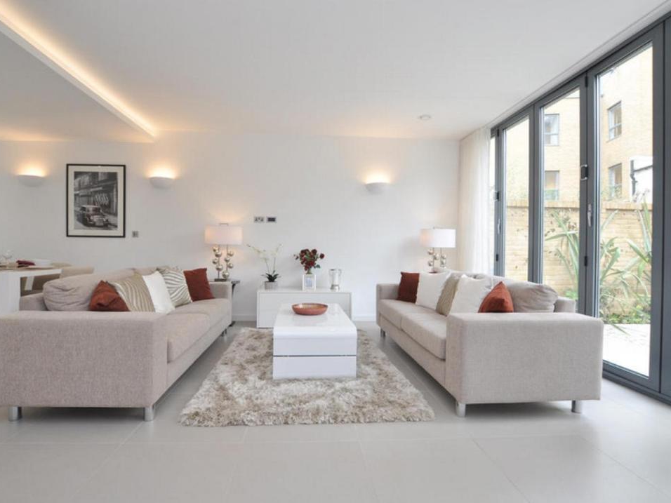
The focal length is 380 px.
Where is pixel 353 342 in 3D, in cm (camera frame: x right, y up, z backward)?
(13, -67, -281)

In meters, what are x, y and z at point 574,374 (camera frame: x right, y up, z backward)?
(1.43, -0.74, -2.31)

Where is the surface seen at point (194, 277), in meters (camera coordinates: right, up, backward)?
(-1.51, -0.28, -4.09)

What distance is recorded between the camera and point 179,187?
5.14 metres

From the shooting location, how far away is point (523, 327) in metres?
2.26

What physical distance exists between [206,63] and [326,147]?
230 cm

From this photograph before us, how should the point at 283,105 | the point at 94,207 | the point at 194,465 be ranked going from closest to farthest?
1. the point at 194,465
2. the point at 283,105
3. the point at 94,207

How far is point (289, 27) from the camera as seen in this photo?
8.84 feet

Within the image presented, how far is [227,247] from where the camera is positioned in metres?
5.18

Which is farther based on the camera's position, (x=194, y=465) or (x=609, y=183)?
(x=609, y=183)

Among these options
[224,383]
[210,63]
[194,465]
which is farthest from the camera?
[210,63]

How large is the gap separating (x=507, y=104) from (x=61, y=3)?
13.0 ft

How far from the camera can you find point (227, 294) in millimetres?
4302

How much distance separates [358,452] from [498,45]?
2973mm

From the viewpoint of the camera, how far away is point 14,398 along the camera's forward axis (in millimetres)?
2103

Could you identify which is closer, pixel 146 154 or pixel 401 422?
pixel 401 422

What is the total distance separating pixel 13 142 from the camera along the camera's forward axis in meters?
4.99

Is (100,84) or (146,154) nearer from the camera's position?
(100,84)

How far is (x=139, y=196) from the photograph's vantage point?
16.7 ft

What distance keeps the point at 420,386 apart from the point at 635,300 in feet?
5.75

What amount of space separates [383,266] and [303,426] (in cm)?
343

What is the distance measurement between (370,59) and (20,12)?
97.0 inches

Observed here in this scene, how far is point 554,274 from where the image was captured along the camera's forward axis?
12.3 feet
